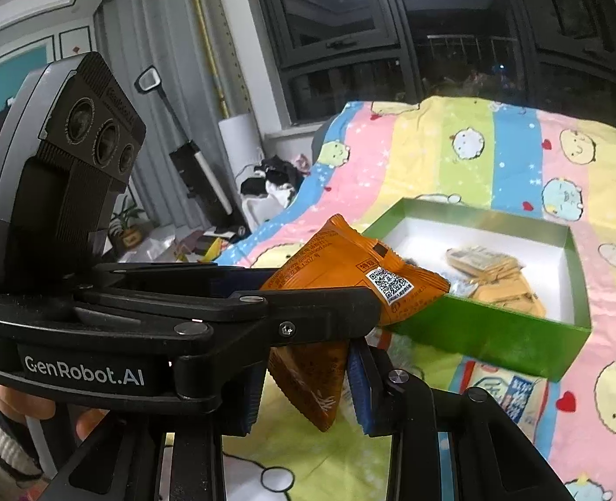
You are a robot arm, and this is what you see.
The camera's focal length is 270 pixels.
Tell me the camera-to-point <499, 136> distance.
17.0 in or so.

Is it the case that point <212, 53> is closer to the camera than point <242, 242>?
nope

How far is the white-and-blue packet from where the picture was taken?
About 6.4 in.

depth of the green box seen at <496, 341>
Its depth is about 7.1 in.

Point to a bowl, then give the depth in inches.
I can't tell, because I don't see any bowl.

